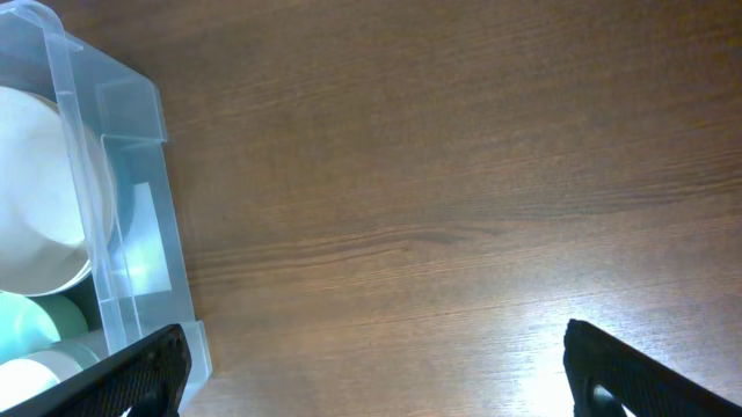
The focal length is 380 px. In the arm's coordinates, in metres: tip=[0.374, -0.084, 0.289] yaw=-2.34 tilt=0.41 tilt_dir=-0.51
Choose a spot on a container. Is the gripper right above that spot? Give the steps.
Container: pixel (55, 67)
Where the gripper would land: (400, 231)
Offset right in the picture ≈ -0.260 m
Offset up in the picture ≈ 0.133 m
Picture right, in the arm's axes = (cos(yaw), sin(yaw)) = (cos(-2.34), sin(-2.34)) = (-0.696, -0.718)
Picture up, in the arm's axes = (-sin(yaw), cos(yaw)) = (0.718, -0.696)
Move = offset right × picture right + offset up × picture up = -0.260 × (-0.696, -0.718) + 0.133 × (0.718, -0.696) = (0.276, 0.094) m
Target = tip + move = (0.374, -0.084) + (0.276, 0.094) = (0.650, 0.010) m
Distance to move = √(0.276² + 0.094²) = 0.292 m
Lined up (within 0.02 m)? 0.292 ≥ 0.02, so no
